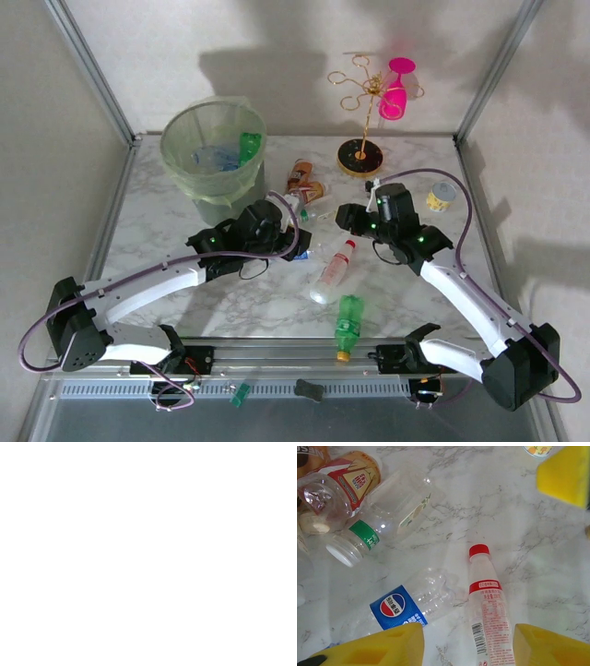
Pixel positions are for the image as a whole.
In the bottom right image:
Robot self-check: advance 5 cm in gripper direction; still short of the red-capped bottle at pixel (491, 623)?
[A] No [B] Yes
B
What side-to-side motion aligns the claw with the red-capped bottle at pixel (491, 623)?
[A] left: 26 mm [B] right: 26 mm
B
